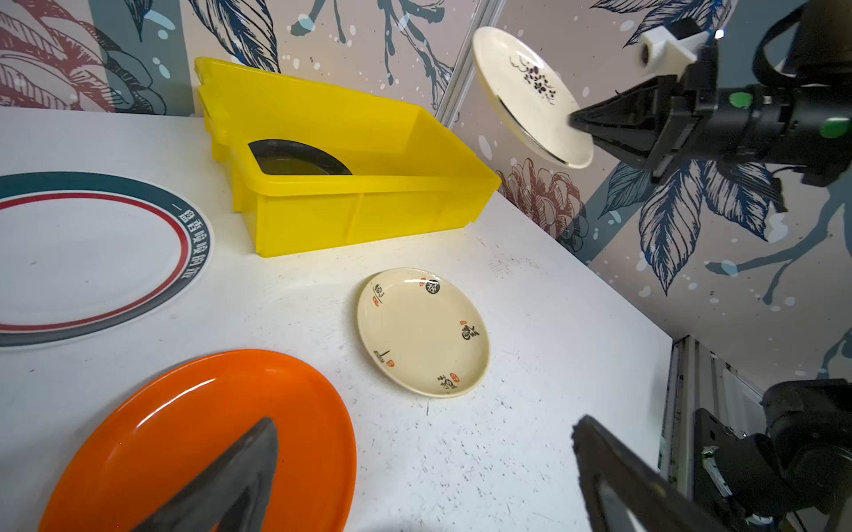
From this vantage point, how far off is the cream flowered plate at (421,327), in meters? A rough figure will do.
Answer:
approximately 0.34 m
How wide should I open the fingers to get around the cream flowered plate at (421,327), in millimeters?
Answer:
approximately 151 mm
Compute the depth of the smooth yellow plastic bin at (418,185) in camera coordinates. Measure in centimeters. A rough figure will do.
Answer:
approximately 37 cm
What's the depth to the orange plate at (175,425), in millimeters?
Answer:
approximately 193 mm
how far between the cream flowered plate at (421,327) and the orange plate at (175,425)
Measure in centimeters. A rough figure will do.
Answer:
approximately 22 cm
